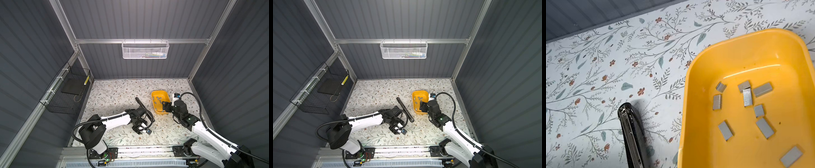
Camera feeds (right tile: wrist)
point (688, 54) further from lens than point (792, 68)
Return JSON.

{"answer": true}

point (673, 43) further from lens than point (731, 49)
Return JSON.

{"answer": true}

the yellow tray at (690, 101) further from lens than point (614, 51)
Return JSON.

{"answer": false}

